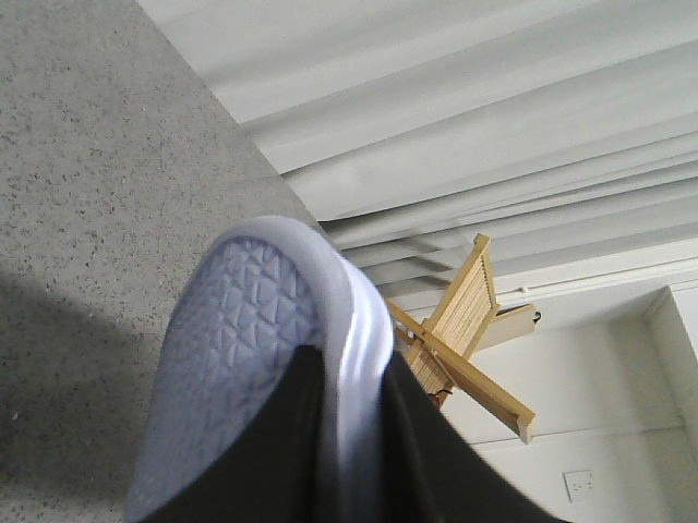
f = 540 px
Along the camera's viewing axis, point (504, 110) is 72.1 centimetres out.
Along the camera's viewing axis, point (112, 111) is 41.6 centimetres out.
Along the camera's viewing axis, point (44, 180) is 33.3 centimetres out.
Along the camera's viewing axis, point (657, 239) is 118.3 centimetres out.
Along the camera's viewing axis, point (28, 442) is 28.4 centimetres out.
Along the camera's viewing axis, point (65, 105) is 36.7 centimetres out.
